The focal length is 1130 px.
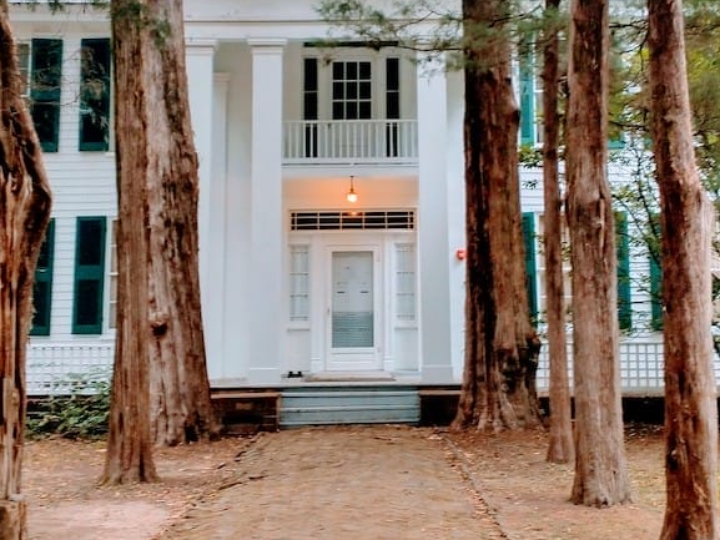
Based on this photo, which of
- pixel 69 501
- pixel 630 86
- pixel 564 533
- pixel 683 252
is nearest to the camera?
pixel 683 252

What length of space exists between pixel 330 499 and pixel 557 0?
552 centimetres

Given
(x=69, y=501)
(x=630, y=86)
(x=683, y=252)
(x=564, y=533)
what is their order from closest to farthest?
(x=683, y=252) < (x=564, y=533) < (x=69, y=501) < (x=630, y=86)

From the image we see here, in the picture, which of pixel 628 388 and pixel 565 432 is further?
pixel 628 388

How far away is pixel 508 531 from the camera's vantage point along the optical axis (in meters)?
8.08

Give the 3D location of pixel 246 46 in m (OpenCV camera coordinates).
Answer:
(-1.75, -3.45, 17.14)

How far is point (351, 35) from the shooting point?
13621mm

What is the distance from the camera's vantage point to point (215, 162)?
58.0 feet

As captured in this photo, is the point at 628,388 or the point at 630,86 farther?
the point at 628,388

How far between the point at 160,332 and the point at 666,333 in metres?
7.75

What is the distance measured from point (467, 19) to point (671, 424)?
6.75 m

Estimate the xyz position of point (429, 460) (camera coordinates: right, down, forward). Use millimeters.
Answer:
(721, 1945, 11835)

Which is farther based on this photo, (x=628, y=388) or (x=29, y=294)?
(x=628, y=388)

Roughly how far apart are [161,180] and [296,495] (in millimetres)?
5172

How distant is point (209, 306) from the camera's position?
17197 mm

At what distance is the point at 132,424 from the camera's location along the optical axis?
10.6 metres

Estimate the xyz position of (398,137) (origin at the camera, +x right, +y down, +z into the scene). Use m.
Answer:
(0.62, -2.11, 17.79)

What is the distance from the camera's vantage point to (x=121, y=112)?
10.6m

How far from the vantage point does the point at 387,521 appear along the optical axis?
8.43 meters

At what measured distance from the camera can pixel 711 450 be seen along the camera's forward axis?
6.50m

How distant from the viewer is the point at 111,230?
17.2 m

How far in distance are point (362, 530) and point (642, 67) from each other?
688 cm

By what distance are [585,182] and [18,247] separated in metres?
4.21
